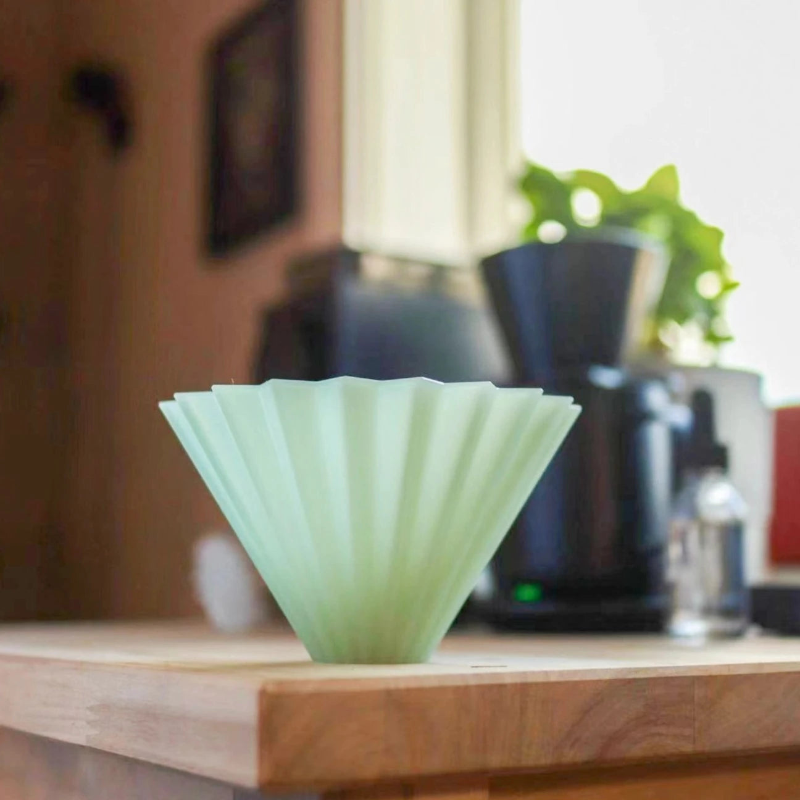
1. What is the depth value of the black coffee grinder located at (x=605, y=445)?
I'd estimate 84.5 centimetres.
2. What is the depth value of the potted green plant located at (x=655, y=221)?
I'd estimate 97.3 centimetres.
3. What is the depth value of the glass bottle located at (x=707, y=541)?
I'd estimate 88.5 centimetres.
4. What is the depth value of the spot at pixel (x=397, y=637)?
I'd estimate 60.5 centimetres.
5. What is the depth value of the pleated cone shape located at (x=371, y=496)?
I'd estimate 59.9 centimetres.
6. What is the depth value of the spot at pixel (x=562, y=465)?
I'd estimate 84.7 centimetres.
